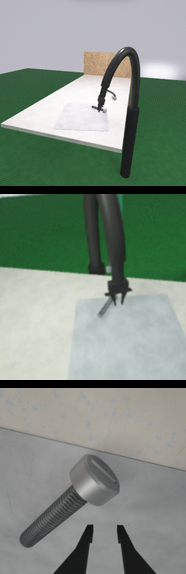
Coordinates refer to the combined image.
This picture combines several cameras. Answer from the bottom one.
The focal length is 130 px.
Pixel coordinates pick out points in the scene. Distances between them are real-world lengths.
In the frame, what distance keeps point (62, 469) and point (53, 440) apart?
2.6 cm

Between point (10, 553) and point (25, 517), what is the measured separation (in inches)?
3.66

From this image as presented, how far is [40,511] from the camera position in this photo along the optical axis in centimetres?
15.5

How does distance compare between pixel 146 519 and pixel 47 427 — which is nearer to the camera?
pixel 47 427

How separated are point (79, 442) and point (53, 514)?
0.07 meters

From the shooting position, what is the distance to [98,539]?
16.9 centimetres

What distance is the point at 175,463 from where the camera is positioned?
10.9 cm

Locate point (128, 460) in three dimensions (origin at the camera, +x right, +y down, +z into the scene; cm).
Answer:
(3.1, -1.7, 11.0)

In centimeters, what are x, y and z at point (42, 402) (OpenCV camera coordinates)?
(-3.7, -5.8, 10.0)

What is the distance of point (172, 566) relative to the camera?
18.1 centimetres

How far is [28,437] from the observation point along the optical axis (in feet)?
0.37

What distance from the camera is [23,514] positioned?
16.1cm

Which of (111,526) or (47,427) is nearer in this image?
(47,427)

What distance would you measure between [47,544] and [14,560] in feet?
0.26

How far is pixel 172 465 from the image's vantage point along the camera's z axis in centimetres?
11.0

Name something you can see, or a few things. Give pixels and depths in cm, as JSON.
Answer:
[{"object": "bolt", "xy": [71, 501], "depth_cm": 10.5}]

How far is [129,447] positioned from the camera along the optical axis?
4.23 inches
